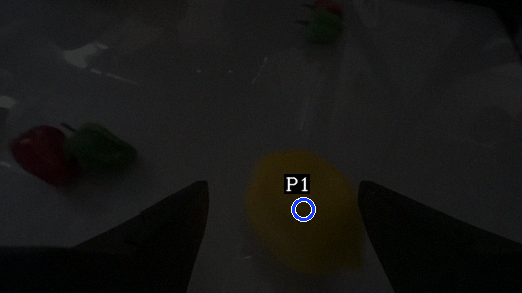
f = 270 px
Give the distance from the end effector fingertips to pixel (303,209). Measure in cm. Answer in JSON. {"result_cm": 1}
